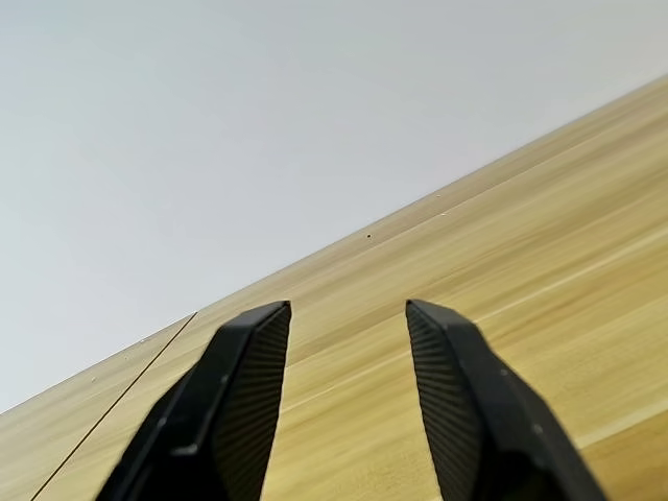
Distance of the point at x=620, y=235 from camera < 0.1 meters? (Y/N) N.
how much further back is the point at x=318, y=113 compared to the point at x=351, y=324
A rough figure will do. About 0.19 meters.
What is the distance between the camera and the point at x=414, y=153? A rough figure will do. 0.55 meters.
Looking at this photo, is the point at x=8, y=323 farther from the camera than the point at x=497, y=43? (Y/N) Y.
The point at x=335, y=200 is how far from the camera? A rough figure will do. About 0.57 meters from the camera.
